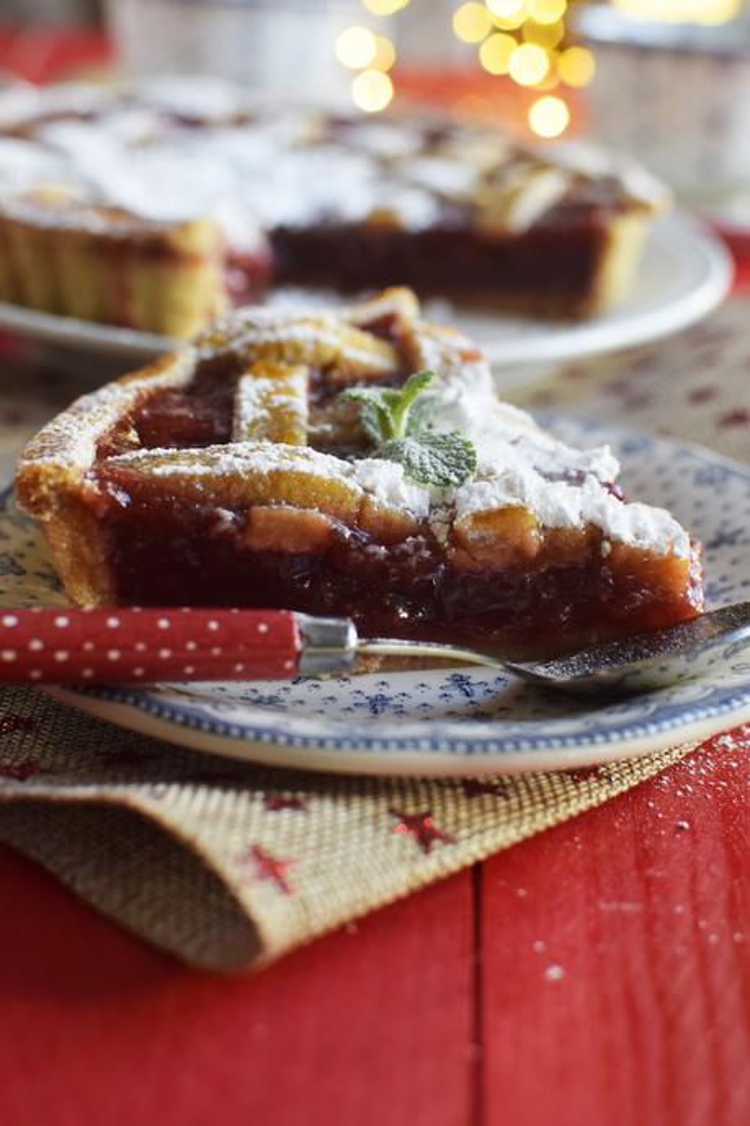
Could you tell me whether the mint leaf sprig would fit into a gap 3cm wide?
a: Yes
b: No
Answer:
a
